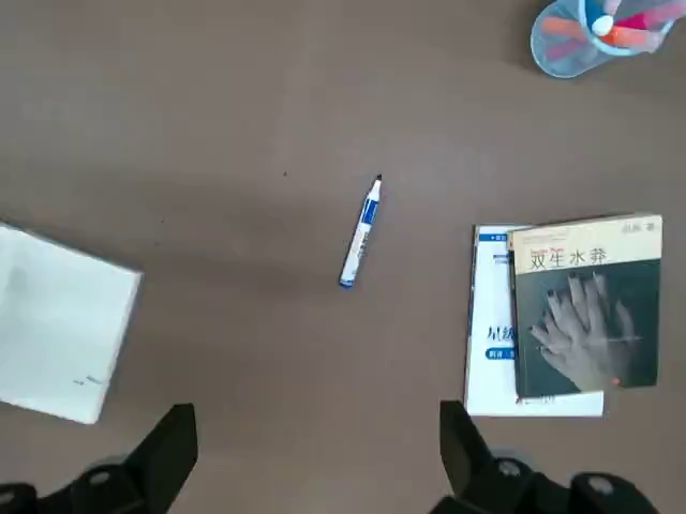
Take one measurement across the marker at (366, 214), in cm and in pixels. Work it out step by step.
Actual size ≈ 13.7 cm
Endpoints: (344, 287), (379, 175)
Size in pixels = √((379 - 344)² + (287 - 175)²) = 117 px
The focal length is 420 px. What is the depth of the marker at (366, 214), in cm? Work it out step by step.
Depth = focal length · actual size / size in pixels = 420 · 13.7 / 117 = 49.2 cm
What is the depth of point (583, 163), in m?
0.48
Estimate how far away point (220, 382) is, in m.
0.52
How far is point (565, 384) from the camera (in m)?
0.50
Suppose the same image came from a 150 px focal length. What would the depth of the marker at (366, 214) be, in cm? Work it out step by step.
Depth = focal length · actual size / size in pixels = 150 · 13.7 / 117 = 17.6 cm
